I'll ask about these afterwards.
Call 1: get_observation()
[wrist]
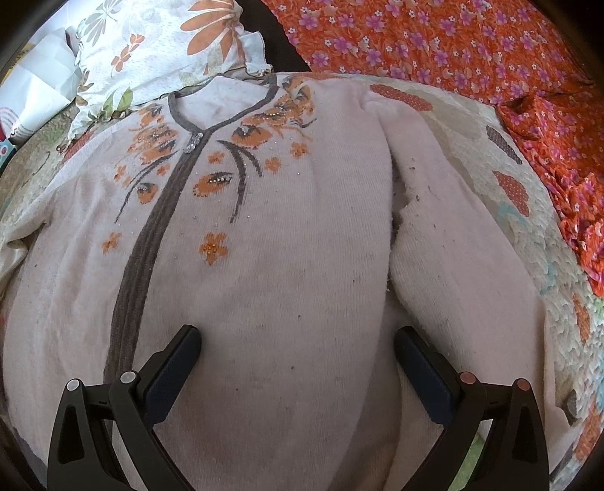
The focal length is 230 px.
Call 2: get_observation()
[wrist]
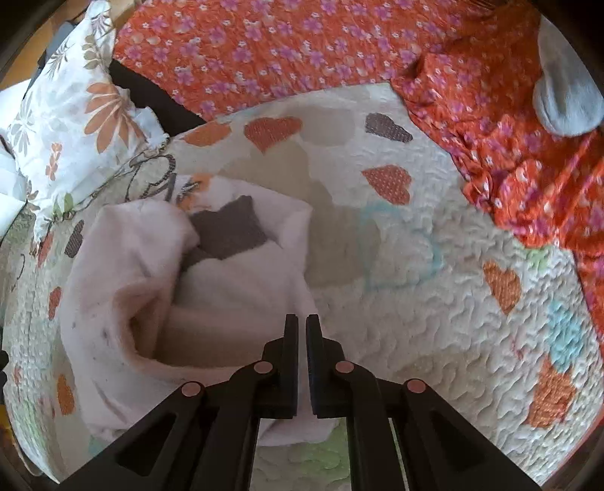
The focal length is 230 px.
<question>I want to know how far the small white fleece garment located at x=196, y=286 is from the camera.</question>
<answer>15.5 cm</answer>
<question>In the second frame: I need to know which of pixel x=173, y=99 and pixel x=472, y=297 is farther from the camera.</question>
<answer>Pixel x=173, y=99</answer>
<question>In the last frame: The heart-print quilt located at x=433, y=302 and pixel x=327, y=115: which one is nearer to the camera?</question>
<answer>The heart-print quilt located at x=433, y=302</answer>
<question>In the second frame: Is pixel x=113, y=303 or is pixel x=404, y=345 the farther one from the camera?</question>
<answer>Pixel x=404, y=345</answer>
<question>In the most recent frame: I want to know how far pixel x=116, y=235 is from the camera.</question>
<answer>17.0 cm</answer>
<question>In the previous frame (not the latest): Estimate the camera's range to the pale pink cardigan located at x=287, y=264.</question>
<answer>10.2 cm</answer>
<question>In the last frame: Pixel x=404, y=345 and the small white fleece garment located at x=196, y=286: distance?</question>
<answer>16.4 cm</answer>
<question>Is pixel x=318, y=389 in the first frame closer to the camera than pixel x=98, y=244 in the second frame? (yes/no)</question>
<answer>Yes</answer>
